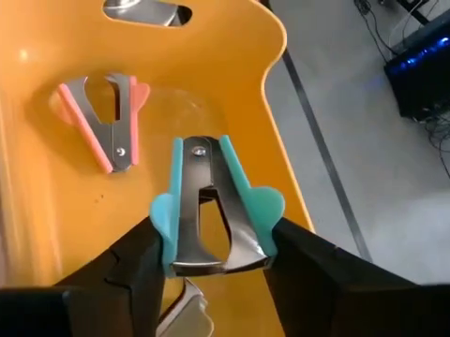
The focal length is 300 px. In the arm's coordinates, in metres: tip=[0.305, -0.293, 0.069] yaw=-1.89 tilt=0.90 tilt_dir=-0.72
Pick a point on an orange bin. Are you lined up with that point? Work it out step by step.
Orange bin: at (72, 206)
Spot straight below the gripper: (217, 220)
Error right in the picture: about -0.044 m
Error up in the picture: about 0.020 m
Picture right, in the arm's axes = (cos(yaw), sin(yaw)) = (cos(-1.89), sin(-1.89)) = (-0.314, -0.949)
Picture up, in the arm's axes = (-sin(yaw), cos(yaw)) = (0.949, -0.314)
Move = error right * picture right + error up * picture up = -0.044 * (-0.314, -0.949) + 0.020 * (0.949, -0.314) = (0.033, 0.035) m
New position = tip + move = (0.305, -0.293) + (0.033, 0.035) = (0.338, -0.258) m
Length of the move = sqrt(0.033^2 + 0.035^2) = 0.048 m
Lined up (within 0.02 m)? 0.048 >= 0.02, so no
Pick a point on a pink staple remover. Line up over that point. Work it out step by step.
Pink staple remover: at (112, 139)
Spot straight below the gripper: (217, 220)
Error right in the picture: about -0.031 m
Error up in the picture: about 0.057 m
Picture right, in the arm's axes = (cos(yaw), sin(yaw)) = (cos(-1.89), sin(-1.89)) = (-0.314, -0.949)
Picture up, in the arm's axes = (-sin(yaw), cos(yaw)) = (0.949, -0.314)
Move = error right * picture right + error up * picture up = -0.031 * (-0.314, -0.949) + 0.057 * (0.949, -0.314) = (0.064, 0.012) m
New position = tip + move = (0.305, -0.293) + (0.064, 0.012) = (0.369, -0.281) m
Length of the move = sqrt(0.064^2 + 0.012^2) = 0.065 m
Already lined up (within 0.02 m)? 0.065 >= 0.02, so no
